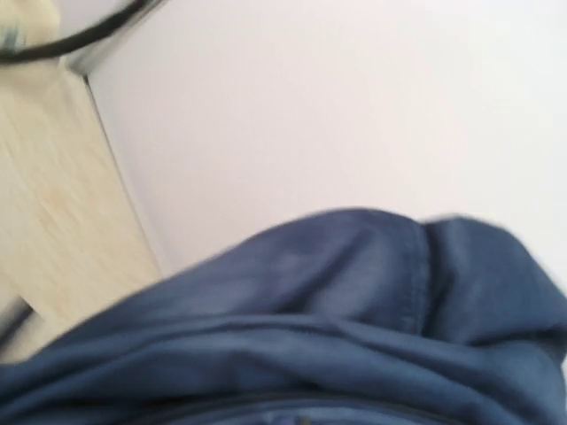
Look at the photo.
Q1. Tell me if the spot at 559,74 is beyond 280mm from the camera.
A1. yep

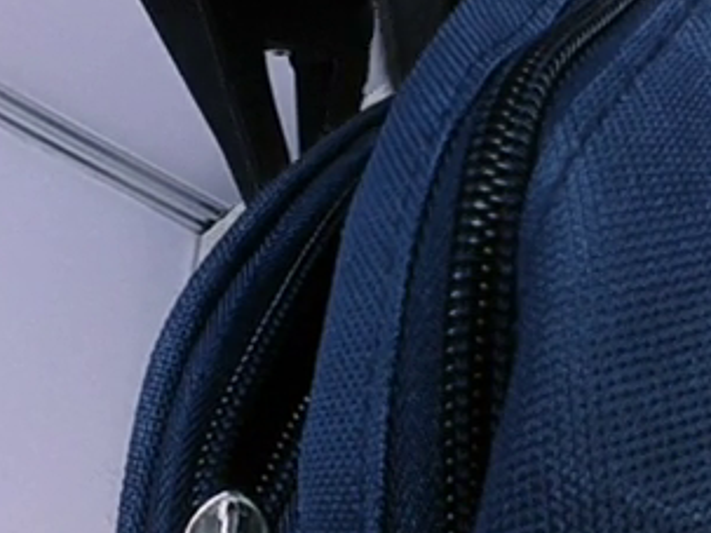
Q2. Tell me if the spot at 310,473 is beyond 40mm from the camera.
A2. yep

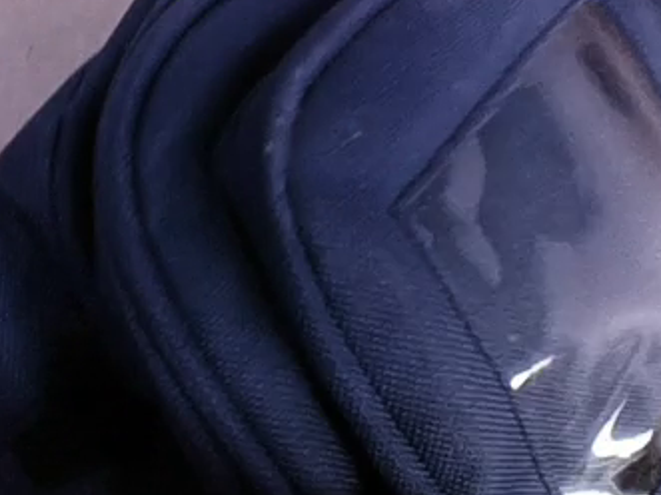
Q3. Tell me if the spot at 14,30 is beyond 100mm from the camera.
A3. yep

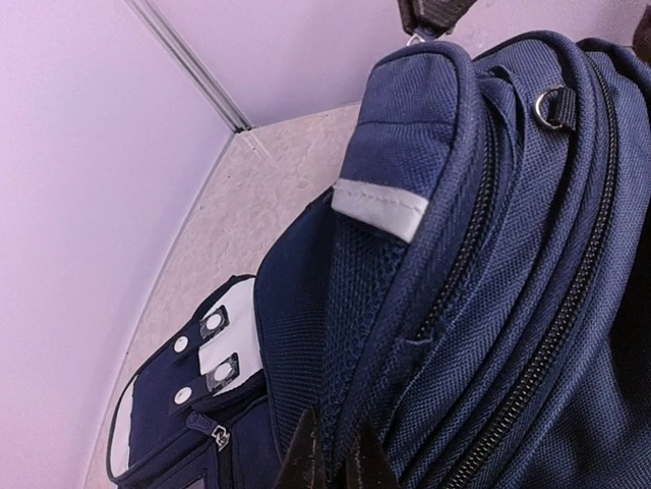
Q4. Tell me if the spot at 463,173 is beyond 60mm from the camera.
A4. yep

